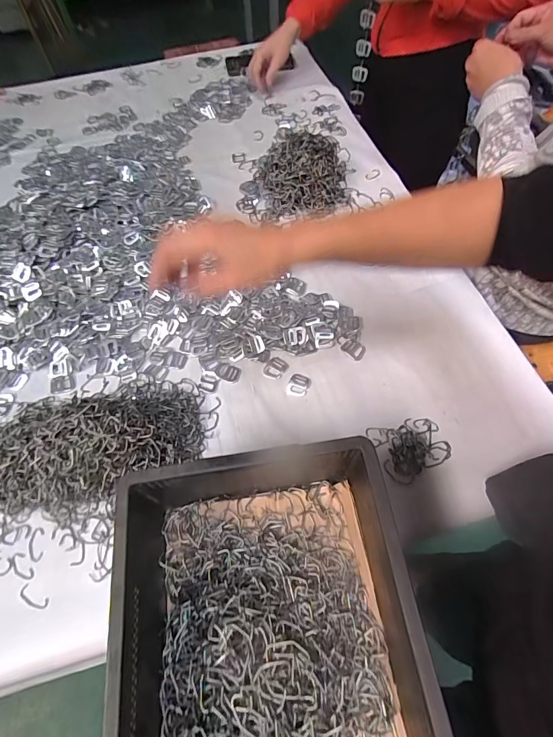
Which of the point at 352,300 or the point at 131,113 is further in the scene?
the point at 131,113

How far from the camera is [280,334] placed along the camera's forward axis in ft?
1.836

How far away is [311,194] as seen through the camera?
2.247 ft

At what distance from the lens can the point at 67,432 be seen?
0.419 meters

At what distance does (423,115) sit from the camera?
991 millimetres

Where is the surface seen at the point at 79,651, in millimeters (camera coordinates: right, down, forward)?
(-204, 293, 398)

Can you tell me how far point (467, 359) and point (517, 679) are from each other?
371 millimetres

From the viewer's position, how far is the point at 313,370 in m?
0.547

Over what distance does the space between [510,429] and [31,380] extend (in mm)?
663

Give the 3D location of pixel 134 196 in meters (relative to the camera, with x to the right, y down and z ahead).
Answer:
(-0.245, -0.297, 0.661)

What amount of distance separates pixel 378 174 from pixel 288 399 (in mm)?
507

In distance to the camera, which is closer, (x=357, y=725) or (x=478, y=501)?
(x=357, y=725)

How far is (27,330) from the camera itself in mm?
567

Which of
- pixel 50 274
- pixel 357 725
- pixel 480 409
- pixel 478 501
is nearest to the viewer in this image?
pixel 357 725

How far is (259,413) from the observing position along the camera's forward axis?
0.520 meters

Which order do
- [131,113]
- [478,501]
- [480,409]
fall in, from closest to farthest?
[478,501], [480,409], [131,113]

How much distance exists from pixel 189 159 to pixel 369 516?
737mm

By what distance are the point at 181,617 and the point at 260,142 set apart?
835mm

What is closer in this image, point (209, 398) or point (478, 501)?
point (478, 501)

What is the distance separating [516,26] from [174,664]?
978 mm

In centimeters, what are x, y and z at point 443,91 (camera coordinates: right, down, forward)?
(41.0, -67.9, 94.1)

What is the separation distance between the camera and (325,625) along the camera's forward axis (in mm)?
375

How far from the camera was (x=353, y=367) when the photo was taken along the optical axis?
545mm
